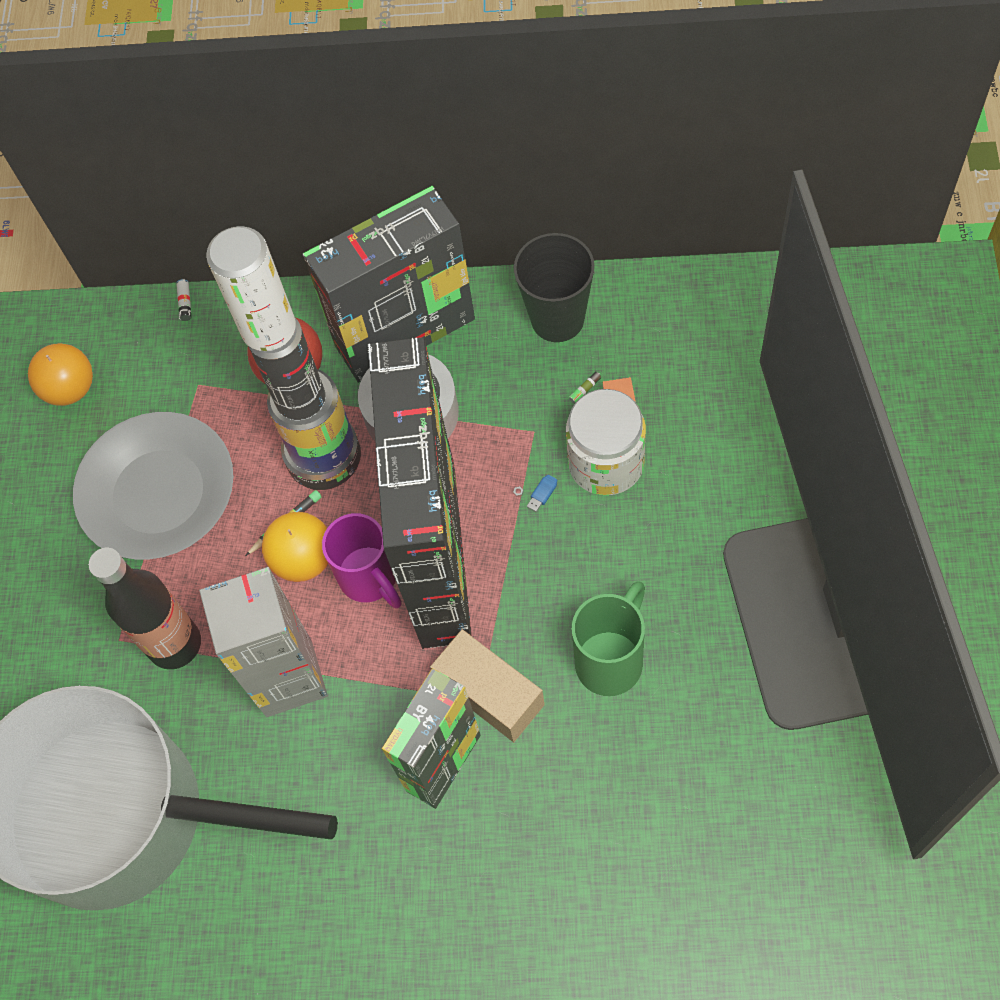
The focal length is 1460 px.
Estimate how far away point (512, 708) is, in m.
1.45
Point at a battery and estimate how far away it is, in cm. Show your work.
Position in the image: (585, 387)
Edges: (571, 400), (599, 374)
Apparent size = sqrt((599 - 571)^2 + (400 - 374)^2) = 38 px
Real size ≈ 4.4 cm
Distance = focal length * real size / apparent size = 1460 * 4.4 / 38 = 169.1 cm
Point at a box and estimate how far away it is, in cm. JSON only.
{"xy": [418, 491], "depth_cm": 130.1}
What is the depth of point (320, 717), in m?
1.51
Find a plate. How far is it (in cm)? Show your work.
Position in the image: (153, 485)
Edges: (74, 485), (231, 485)
Apparent size = 231 - 74 = 157 px
Real size ≈ 17.7 cm
Distance = focal length * real size / apparent size = 1460 * 17.7 / 157 = 164.6 cm
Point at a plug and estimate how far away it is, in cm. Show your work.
Position in the image: (542, 492)
Edges: (531, 509), (552, 477)
Apparent size = sqrt((552 - 531)^2 + (509 - 477)^2) = 38 px
Real size ≈ 4.2 cm
Distance = focal length * real size / apparent size = 1460 * 4.2 / 38 = 161.4 cm
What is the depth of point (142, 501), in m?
1.63
